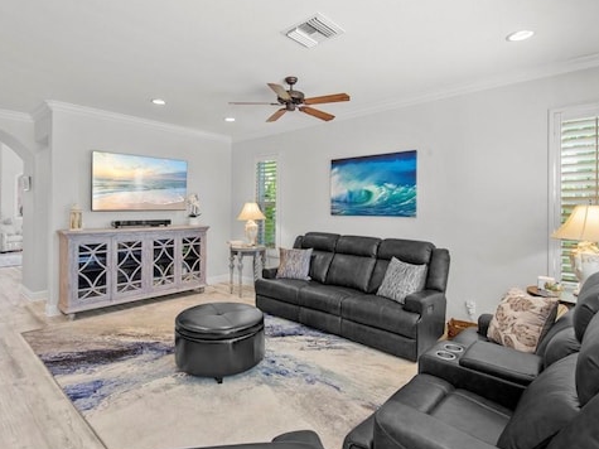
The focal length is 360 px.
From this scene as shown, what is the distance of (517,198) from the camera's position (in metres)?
3.53

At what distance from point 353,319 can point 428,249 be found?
3.50 ft

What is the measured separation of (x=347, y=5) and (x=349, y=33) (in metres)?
0.37

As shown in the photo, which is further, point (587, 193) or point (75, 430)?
point (587, 193)

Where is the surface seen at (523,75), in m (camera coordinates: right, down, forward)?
(2.08, -1.40, 3.42)

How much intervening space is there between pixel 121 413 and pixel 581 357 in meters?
2.50

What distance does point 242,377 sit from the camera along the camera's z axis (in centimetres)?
284

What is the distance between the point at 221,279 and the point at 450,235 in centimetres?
388

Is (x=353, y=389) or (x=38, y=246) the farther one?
(x=38, y=246)

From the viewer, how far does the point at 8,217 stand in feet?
31.7

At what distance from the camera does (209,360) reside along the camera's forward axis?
2.70 meters

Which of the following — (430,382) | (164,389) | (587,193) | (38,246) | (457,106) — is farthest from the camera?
(38,246)

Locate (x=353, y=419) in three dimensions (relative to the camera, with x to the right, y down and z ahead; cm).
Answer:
(34, 125, 238)

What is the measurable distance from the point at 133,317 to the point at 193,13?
11.3 ft

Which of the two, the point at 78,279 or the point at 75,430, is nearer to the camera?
the point at 75,430

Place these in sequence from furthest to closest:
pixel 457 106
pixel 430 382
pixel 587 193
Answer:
1. pixel 457 106
2. pixel 587 193
3. pixel 430 382

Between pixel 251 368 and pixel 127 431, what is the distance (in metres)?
1.04

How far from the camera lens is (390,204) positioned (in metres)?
4.39

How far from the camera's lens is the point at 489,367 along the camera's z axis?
6.05ft

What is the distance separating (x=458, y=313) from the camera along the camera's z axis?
13.0ft

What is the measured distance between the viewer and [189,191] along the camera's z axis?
18.7 ft

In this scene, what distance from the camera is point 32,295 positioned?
4.79 meters

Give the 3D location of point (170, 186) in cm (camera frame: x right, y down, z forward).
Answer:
(-201, -60, 537)
